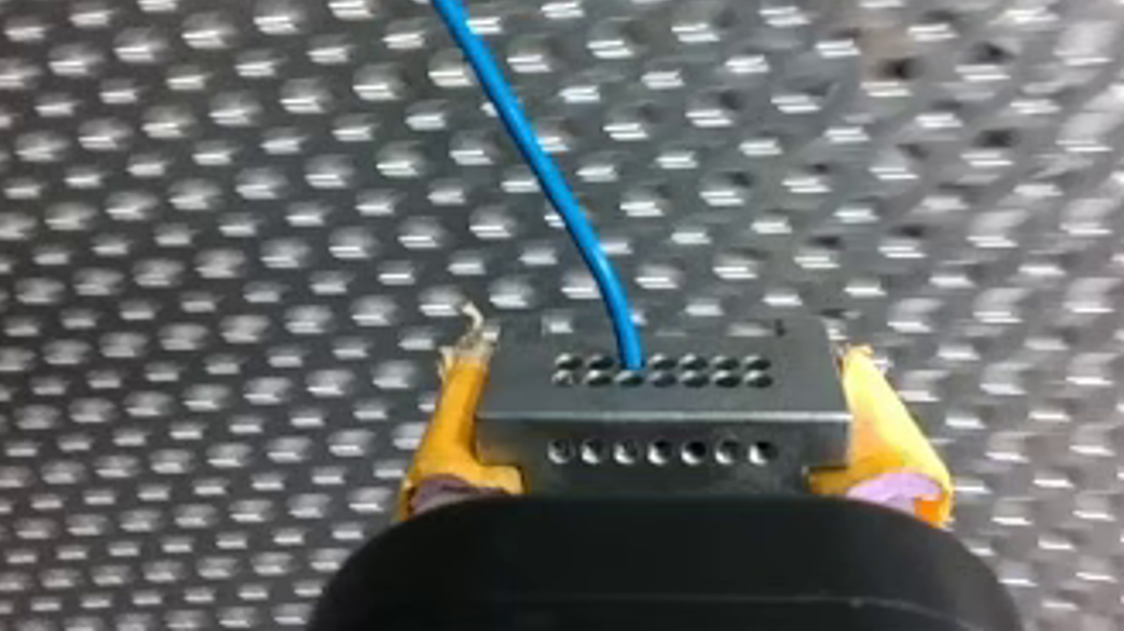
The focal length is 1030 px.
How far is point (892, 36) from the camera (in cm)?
22.7
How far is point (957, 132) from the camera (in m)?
0.233
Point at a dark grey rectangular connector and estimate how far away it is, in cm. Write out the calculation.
Pixel: (714, 423)
Edges: (481, 406), (844, 406)
Span in the image = 844 - 481 = 363 px
True span ≈ 4.0 cm
Depth = focal length · true span / span in the image = 1030 · 4.0 / 363 = 11.3 cm
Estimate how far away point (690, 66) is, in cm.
23.8
